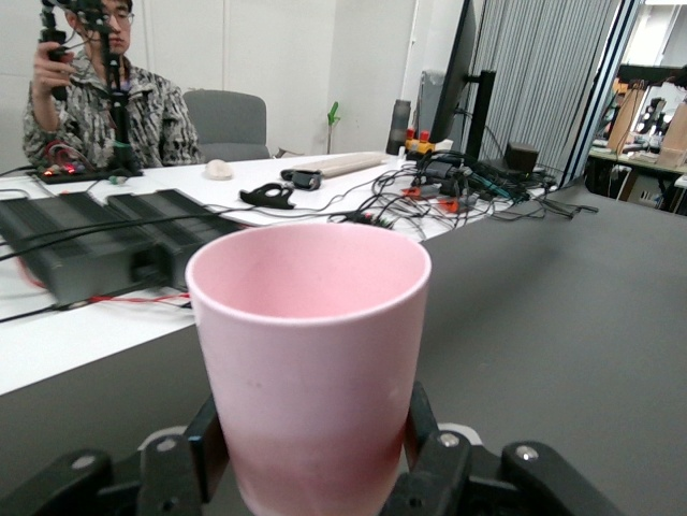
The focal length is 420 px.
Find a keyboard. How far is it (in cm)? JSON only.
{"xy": [333, 167], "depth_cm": 119.9}
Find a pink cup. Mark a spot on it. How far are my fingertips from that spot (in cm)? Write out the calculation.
Where the fingertips would meet: at (320, 420), depth ~ 16.4 cm
Pink cup: at (308, 311), depth ~ 15.2 cm
Ahead = object depth - fingertip depth = 15.2 - 16.4 = -1.2 cm
Right of the fingertips ~ -0.4 cm
Down from the fingertips ~ -4.4 cm
Distance = sqrt(ahead**2 + right**2 + down**2) = sqrt((-1.2)**2 + (-0.4)**2 + (-4.4)**2) = 4.6 cm
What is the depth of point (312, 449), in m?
0.103
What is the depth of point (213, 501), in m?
0.274
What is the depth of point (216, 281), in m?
0.125
